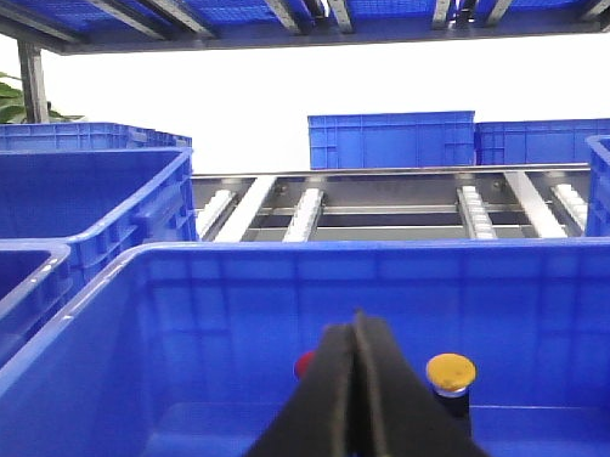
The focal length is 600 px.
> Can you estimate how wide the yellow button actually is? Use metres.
I'd estimate 0.04 meters.
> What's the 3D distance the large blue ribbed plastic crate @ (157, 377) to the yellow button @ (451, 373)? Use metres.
I get 0.26 meters.
